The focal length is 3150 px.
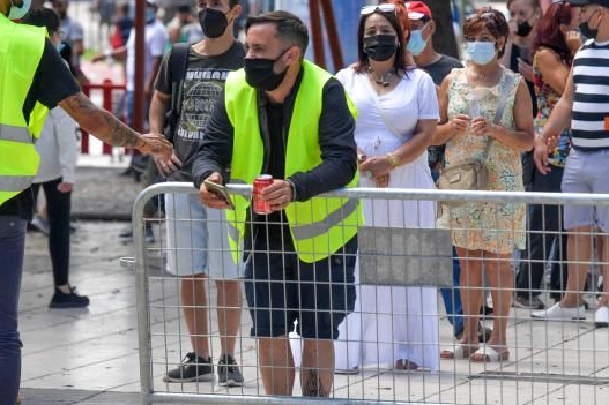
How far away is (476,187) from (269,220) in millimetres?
4695

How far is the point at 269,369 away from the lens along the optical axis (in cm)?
1196

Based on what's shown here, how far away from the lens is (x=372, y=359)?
1272 centimetres

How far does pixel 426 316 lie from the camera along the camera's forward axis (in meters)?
12.3

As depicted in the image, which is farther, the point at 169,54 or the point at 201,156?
the point at 169,54

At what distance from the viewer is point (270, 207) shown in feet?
36.4

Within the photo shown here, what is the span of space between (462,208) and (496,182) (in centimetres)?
44

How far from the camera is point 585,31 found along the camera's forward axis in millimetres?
17390

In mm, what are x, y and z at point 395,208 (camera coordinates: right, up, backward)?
(356, -23, -12261)

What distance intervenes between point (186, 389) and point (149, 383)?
1009 mm

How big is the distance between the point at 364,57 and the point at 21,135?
14.8 ft

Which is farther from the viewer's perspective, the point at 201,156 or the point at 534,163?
the point at 534,163

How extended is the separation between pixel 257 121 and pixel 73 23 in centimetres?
3519

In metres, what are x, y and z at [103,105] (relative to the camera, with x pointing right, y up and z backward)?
(-2.51, 1.21, -39.29)

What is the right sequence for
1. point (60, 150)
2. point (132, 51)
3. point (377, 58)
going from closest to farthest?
point (377, 58) → point (60, 150) → point (132, 51)

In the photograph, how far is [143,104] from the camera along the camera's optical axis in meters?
29.0

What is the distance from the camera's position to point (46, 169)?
18408 millimetres

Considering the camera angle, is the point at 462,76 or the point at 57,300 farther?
the point at 57,300

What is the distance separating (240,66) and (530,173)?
5362 millimetres

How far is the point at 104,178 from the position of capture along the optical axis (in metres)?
33.7

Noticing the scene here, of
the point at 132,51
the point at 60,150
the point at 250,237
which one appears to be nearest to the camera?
the point at 250,237

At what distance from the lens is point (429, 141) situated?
1519cm

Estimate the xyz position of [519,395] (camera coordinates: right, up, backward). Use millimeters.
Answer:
(798, -716, -11685)
